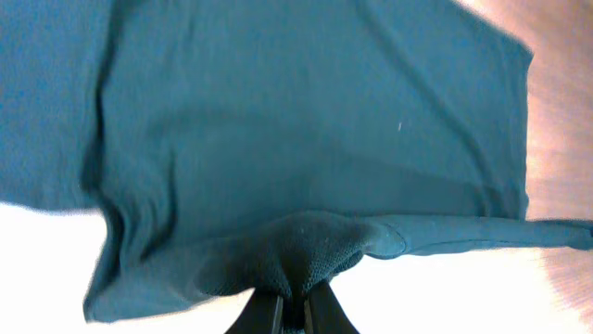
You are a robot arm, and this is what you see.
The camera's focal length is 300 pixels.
### What's the depth of the spot at x=498, y=15 in this frame in inches? No need to be exact.
Somewhere near 18 inches.

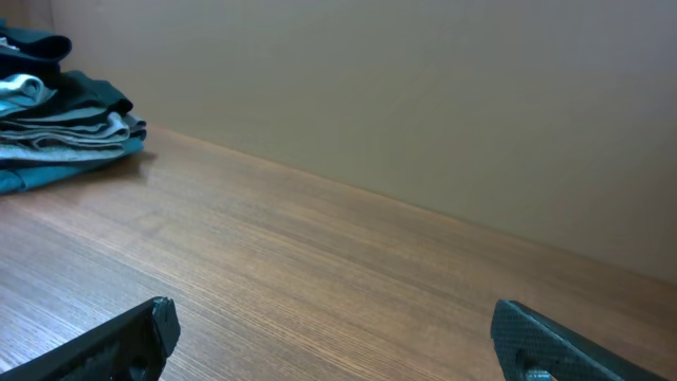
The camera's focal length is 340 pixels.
### What's the depth of the spot at x=542, y=248 in this frame in inches? No need to be exact.
Somewhere near 22 inches.

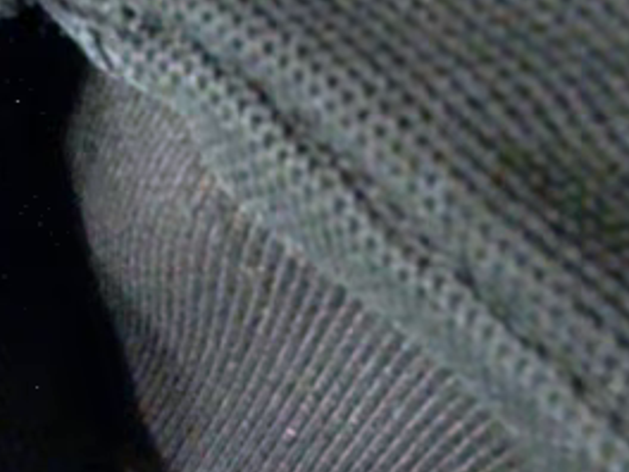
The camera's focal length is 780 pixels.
### What's the depth of the spot at x=603, y=177 in this frame in inches? No need to be exact.
Somewhere near 2 inches.

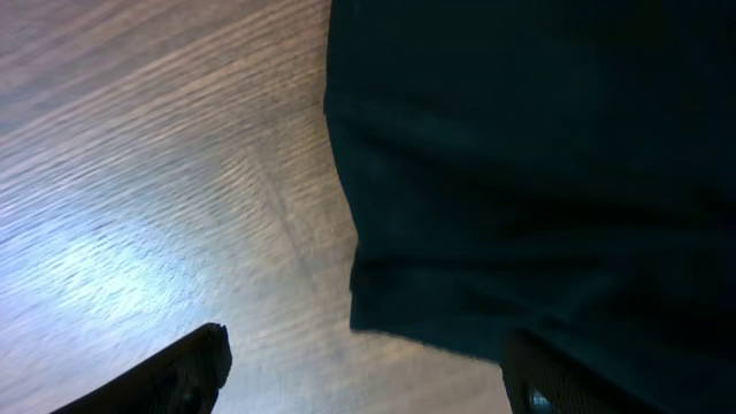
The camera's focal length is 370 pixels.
### What's the depth of the spot at x=263, y=386 in this frame in inches? No need to be exact.
Somewhere near 6 inches.

